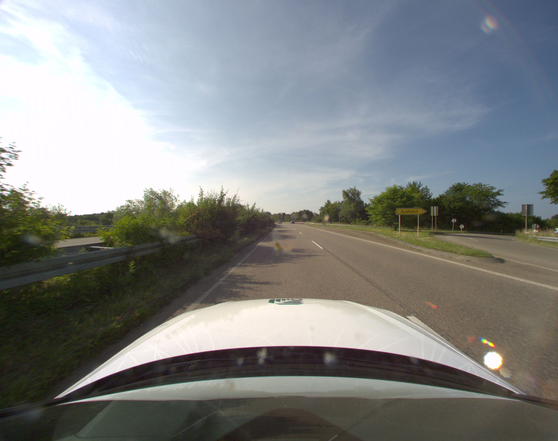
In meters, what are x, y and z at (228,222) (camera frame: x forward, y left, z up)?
(9.95, 2.61, -0.15)

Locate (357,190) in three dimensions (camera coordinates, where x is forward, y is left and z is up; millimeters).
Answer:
(57898, -20535, 7890)

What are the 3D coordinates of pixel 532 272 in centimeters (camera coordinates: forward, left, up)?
(562, -672, -140)

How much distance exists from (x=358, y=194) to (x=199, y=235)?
54120mm

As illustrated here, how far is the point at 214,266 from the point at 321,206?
6509 cm

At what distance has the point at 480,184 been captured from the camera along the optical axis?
51391mm

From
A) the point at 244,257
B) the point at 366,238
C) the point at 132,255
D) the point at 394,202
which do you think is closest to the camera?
the point at 132,255

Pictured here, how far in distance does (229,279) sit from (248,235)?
470 inches

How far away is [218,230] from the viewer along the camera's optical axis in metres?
8.79

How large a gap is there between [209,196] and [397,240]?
39.0ft

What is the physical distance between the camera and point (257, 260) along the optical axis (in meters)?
7.92

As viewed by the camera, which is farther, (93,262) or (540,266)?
(540,266)

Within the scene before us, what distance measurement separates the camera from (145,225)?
17.4 ft

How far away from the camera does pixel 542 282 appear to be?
470 cm

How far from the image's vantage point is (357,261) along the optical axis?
7489mm

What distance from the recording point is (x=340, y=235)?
19.1m

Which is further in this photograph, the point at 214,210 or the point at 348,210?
the point at 348,210

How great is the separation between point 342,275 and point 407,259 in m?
3.39

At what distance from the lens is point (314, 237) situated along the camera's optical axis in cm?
1724

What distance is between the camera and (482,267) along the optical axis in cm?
624

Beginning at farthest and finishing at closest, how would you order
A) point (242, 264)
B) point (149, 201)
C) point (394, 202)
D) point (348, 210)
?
point (348, 210), point (394, 202), point (242, 264), point (149, 201)

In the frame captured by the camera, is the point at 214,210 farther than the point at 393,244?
No

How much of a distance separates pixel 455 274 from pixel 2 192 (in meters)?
8.66
